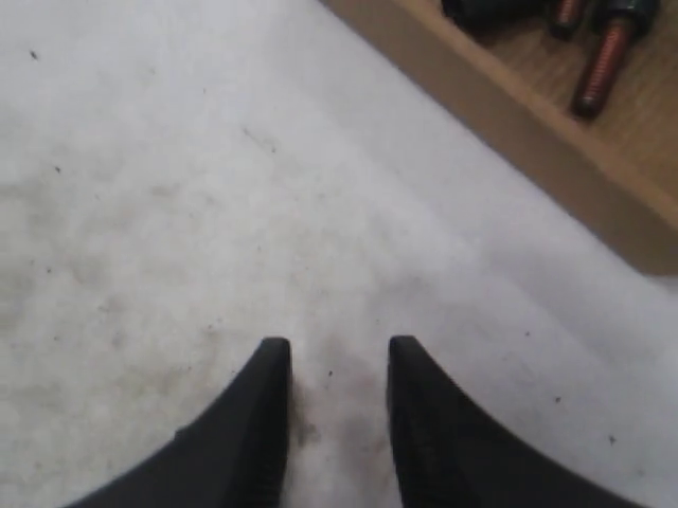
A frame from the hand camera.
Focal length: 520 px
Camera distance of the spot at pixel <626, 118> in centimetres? 16.9 cm
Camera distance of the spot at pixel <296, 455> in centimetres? 15.5 cm
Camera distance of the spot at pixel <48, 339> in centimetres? 16.0 cm
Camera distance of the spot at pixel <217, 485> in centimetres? 6.4 cm
